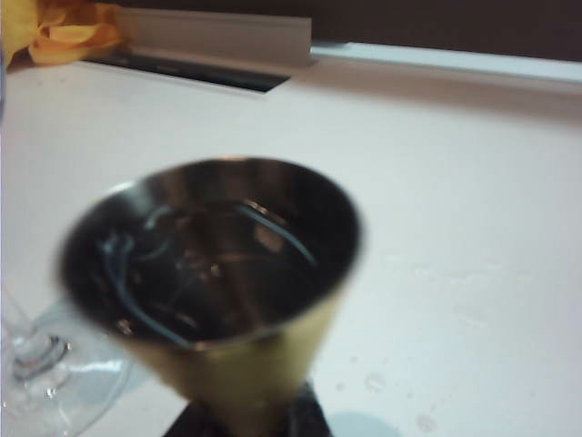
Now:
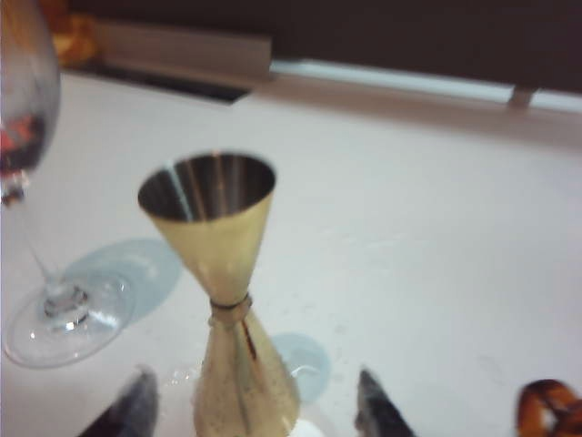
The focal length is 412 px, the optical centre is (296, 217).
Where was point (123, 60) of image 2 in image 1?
[149, 48]
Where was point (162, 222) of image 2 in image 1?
moved
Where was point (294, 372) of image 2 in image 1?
out of view
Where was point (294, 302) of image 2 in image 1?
[350, 370]
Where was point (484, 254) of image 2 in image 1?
out of view
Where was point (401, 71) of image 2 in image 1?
[471, 51]
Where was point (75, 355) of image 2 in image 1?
out of view
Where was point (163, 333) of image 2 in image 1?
[167, 411]
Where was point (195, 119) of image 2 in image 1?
[224, 112]
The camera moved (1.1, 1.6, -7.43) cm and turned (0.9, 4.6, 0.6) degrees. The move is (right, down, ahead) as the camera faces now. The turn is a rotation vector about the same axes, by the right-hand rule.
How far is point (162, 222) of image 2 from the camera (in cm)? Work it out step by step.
In image 1: it moved, so can't triangulate
Depth ~ 12.0 cm
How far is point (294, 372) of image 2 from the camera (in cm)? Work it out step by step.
In image 1: out of view, so can't triangulate
Depth ~ 21.5 cm
